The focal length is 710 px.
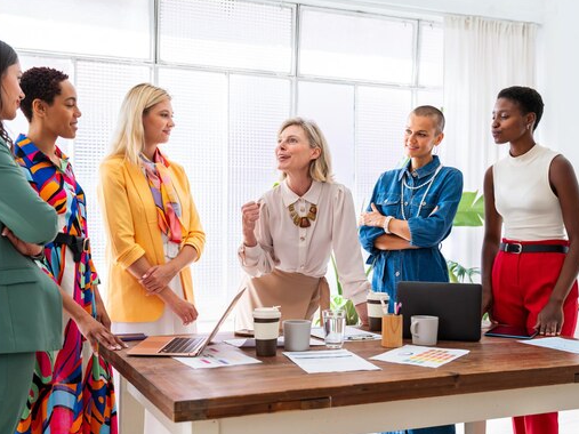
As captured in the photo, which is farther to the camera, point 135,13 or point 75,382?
point 135,13

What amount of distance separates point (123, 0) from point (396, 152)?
2.48 m

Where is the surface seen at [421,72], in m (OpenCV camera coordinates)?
(1.12, -1.22, 5.99)

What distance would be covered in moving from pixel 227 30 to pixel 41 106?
3.03 metres

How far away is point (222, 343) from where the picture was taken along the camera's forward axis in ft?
7.12

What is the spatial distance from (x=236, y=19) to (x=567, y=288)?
11.4 feet

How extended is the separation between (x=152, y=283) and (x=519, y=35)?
14.9ft

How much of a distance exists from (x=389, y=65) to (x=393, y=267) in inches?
128

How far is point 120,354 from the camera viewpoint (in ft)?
6.36

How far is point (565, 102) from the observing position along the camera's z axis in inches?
235

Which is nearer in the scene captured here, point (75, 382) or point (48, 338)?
point (48, 338)

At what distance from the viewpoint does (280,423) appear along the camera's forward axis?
5.25 ft

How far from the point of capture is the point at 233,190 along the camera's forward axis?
529 cm

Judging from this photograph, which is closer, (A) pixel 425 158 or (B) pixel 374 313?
(B) pixel 374 313

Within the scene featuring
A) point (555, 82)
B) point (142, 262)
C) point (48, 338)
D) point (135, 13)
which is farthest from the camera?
point (555, 82)

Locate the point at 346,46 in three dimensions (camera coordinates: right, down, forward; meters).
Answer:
(0.46, -1.37, 5.69)

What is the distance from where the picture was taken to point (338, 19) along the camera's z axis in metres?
5.65

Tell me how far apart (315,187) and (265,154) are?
8.72 feet

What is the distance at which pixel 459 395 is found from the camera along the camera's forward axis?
181 cm

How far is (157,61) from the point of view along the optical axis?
5.00 m

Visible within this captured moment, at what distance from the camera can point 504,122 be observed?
2.82m

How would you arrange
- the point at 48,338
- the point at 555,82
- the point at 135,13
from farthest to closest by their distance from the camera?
1. the point at 555,82
2. the point at 135,13
3. the point at 48,338

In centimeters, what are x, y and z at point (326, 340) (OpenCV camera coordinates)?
(11, 37, 212)
